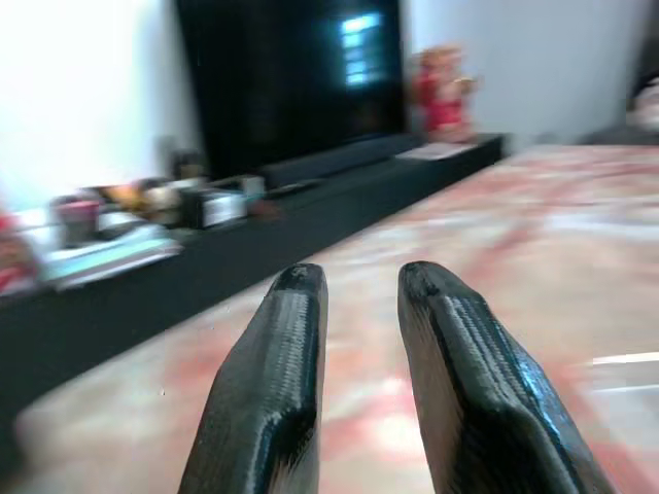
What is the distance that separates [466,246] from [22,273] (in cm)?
91.5

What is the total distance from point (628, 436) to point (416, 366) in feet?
0.546

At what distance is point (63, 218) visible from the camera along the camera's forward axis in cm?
88.5

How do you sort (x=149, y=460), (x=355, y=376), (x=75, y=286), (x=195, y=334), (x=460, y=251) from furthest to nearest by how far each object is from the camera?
(x=75, y=286), (x=460, y=251), (x=195, y=334), (x=355, y=376), (x=149, y=460)

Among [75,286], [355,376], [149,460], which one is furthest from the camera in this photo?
[75,286]

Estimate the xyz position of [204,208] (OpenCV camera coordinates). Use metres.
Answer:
(-0.312, -0.090, 1.031)

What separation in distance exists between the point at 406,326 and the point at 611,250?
13.72 inches

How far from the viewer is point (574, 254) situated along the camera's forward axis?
363mm

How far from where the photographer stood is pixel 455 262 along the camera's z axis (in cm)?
37.6

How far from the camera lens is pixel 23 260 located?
964mm

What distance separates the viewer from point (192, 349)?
30.1 centimetres

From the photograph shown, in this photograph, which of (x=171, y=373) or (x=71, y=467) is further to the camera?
(x=171, y=373)

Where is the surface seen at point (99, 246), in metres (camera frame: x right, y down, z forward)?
(-0.481, 0.003, 0.868)

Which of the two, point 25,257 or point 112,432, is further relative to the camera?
point 25,257

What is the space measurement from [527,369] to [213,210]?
1.040 m

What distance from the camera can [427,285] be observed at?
8.2cm

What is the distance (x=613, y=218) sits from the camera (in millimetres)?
430

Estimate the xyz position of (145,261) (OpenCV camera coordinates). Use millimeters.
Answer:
(-394, 36, 890)

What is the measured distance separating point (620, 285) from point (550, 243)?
89 mm

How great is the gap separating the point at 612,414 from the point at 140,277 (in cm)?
91.2

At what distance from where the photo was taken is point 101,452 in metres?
0.220

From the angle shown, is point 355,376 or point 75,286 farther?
point 75,286

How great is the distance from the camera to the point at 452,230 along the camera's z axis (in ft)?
1.491
